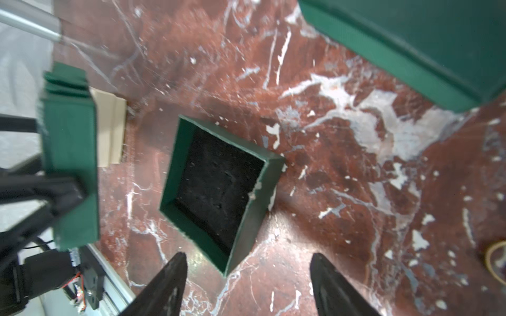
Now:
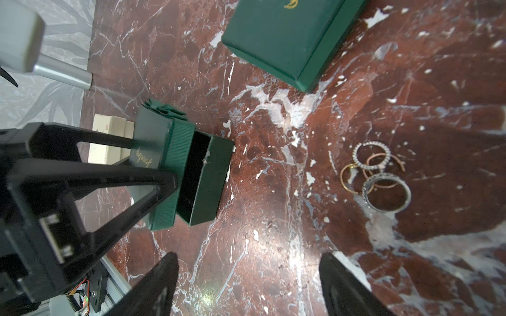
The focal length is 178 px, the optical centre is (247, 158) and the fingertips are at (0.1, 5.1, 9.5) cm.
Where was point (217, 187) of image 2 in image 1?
[257, 219]
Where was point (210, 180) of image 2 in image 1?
[253, 215]
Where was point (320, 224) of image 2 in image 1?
[429, 308]
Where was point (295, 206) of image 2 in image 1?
[386, 271]
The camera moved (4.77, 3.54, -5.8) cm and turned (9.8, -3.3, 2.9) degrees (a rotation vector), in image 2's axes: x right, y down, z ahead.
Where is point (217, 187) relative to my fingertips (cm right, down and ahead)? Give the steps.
In image 1: (257, 219)
Lens distortion: small
Corrected for the turn = (257, 219) rotated by (-9.8, 3.3, -2.9) degrees = (273, 255)
Parallax in y = 255 − 187 = 68 px
Pixels from centre = 255 − 158 = 97 px
Depth = (focal length × move down − pixels from centre × move ahead) / parallax = (178 × 3.54 − 97 × (-5.8)) / 68 = (630.12 − (-562.6)) / 68 = 1192.72 / 68 = 17.5 cm
Right of the camera ≈ -3.0 cm
Down from the camera ≈ 2.7 cm
From the fingertips = (right, down, depth) − fingertips = (-3.0, 2.7, 17.5) − (0.1, 5.1, 9.5) = (-3.1, -2.4, 8.0) cm
Between the fingers? no
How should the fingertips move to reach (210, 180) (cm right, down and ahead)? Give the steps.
In image 1: (253, 215)
Lens distortion: small
Corrected for the turn = (253, 215) rotated by (-9.8, 3.3, -2.9) degrees = (268, 251)
Parallax in y = 251 − 180 = 71 px
Pixels from centre = 251 − 158 = 93 px
Depth = (focal length × move down − pixels from centre × move ahead) / parallax = (178 × 3.54 − 93 × (-5.8)) / 71 = (630.12 − (-539.4)) / 71 = 1169.52 / 71 = 16.5 cm
Right of the camera = (x − centre x) × depth / focal length = (210 − 247) × 16.5 / 178 = -3.4 cm
Down from the camera = (y − centre y) × depth / focal length = (180 − 158) × 16.5 / 178 = 2.0 cm
From the fingertips = (right, down, depth) − fingertips = (-3.4, 2.0, 16.5) − (0.1, 5.1, 9.5) = (-3.5, -3.1, 7.0) cm
Between the fingers? no
